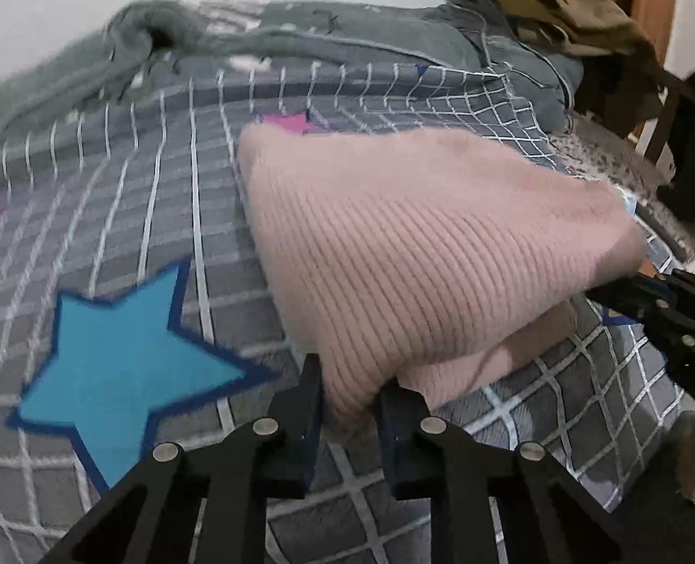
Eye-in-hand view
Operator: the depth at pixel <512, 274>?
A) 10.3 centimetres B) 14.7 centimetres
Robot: A)
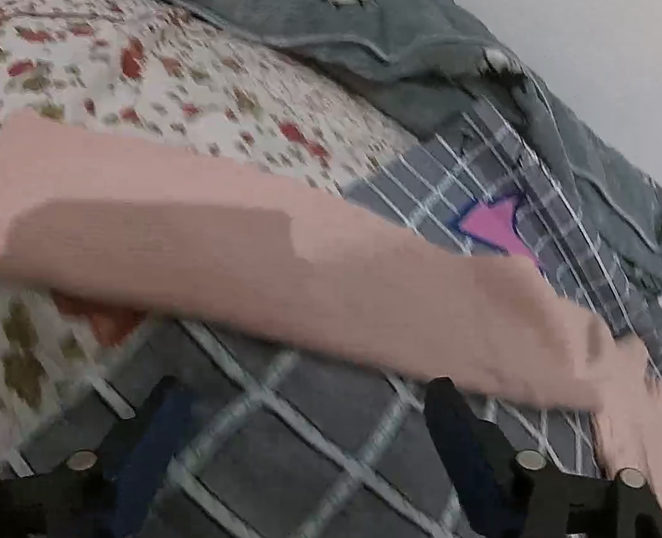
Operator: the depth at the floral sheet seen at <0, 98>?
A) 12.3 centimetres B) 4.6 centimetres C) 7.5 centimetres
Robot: A)
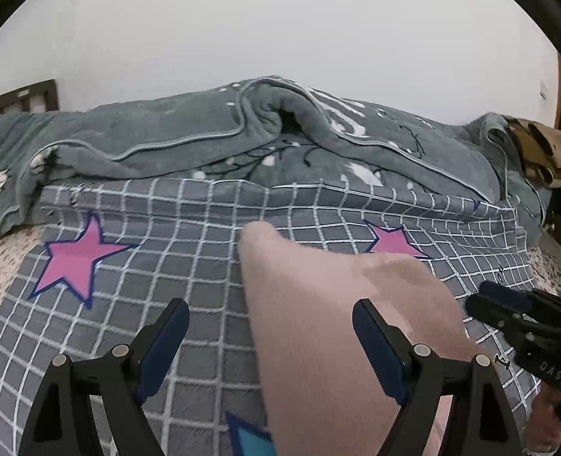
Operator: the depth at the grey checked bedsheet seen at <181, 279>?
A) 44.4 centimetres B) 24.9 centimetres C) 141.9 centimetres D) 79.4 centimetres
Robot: B)
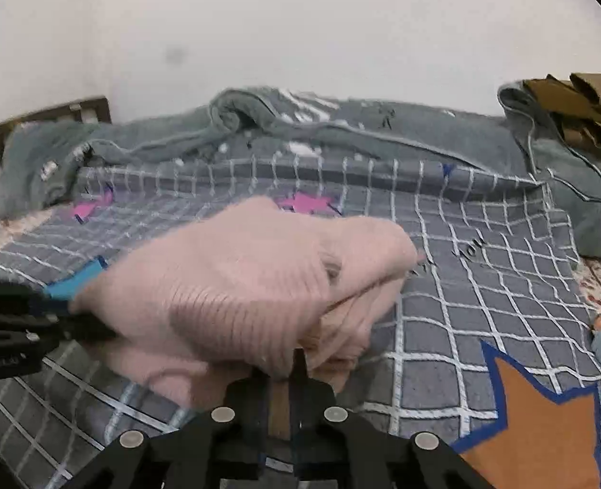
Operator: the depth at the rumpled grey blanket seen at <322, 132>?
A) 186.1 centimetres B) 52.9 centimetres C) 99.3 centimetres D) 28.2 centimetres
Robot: B)
